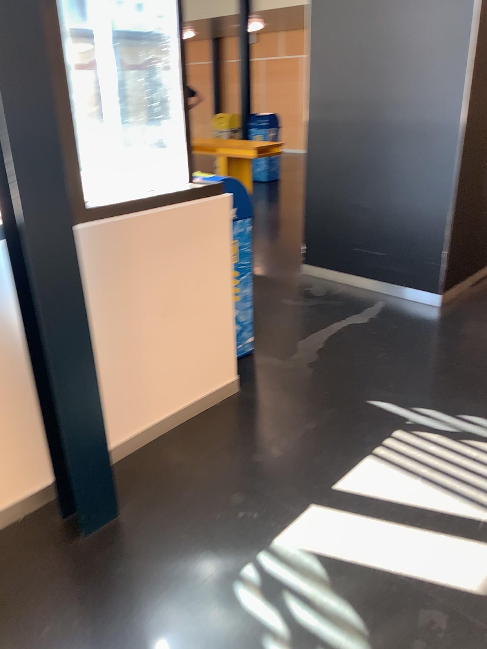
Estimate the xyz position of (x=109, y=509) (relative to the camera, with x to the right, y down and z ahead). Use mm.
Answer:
(-512, 738, 2064)

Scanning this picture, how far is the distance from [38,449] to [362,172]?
297 cm

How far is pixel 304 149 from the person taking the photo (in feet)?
13.9

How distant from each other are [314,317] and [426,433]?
56.6 inches

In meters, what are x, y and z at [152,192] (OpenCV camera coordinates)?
(-0.40, -0.55, 2.38)

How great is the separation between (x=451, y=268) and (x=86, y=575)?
304 centimetres

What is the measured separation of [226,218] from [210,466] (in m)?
1.21

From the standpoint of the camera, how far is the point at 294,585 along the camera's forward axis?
1.76 meters

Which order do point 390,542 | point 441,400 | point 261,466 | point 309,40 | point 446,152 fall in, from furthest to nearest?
point 309,40, point 446,152, point 441,400, point 261,466, point 390,542

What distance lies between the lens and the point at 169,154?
241cm

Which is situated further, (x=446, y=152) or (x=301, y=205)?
(x=301, y=205)

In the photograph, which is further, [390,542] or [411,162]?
[411,162]

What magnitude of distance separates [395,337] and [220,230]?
1.47 metres

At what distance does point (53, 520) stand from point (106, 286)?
3.02 feet

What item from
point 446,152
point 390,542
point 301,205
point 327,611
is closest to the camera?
point 327,611

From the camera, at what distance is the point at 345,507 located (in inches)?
82.1

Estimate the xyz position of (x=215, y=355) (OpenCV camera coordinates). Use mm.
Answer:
(-140, 196, 2805)

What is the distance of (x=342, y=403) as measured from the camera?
278cm

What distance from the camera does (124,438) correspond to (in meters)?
2.41

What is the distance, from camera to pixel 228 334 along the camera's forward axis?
289 centimetres

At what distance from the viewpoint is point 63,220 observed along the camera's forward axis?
1676mm

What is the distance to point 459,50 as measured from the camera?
10.6 feet

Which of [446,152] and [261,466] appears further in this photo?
[446,152]
